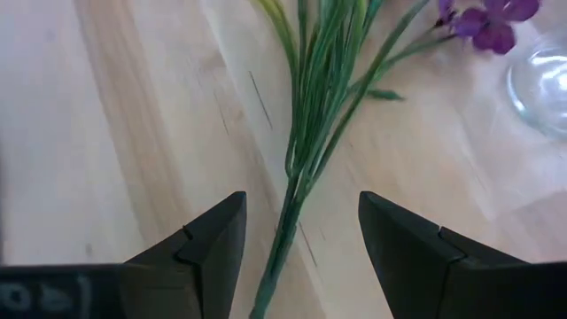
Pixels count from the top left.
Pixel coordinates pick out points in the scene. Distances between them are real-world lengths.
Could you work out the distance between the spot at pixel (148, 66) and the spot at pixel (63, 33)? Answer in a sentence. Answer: The spot at pixel (63, 33) lies at a distance from the spot at pixel (148, 66) of about 2.4 inches.
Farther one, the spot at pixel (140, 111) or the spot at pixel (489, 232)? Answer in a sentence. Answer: In terms of distance to the camera, between the spot at pixel (140, 111) and the spot at pixel (489, 232) the larger belongs to the spot at pixel (140, 111).
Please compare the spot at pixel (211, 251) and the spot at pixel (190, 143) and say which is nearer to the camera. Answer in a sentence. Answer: From the camera's viewpoint, the closer of the spot at pixel (211, 251) and the spot at pixel (190, 143) is the spot at pixel (211, 251).
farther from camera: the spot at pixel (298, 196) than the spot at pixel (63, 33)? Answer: nope
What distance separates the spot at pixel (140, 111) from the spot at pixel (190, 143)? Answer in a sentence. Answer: A straight line from the spot at pixel (140, 111) to the spot at pixel (190, 143) would be 1.4 inches long.
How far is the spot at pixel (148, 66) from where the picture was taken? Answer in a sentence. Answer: The spot at pixel (148, 66) lies at roughly 6.6 inches from the camera.
